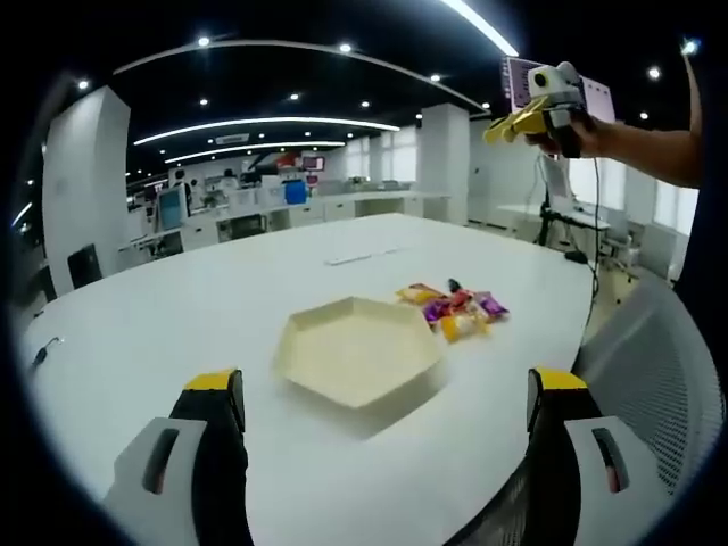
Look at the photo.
- Next: pixel (502, 190) or the broad white table at pixel (228, 307), which is closer to the camera?
- the broad white table at pixel (228, 307)
- Distance of pixel (243, 304) from the lens (m)? Round it.
- around 0.4 m
- Estimate how far pixel (233, 140) lies from the broad white table at pixel (228, 307) in the physical scene. (in m) Round it.
- around 6.5 m
- From where this photo was taken, how far away is pixel (581, 299) (m)? Round it.
- around 0.4 m
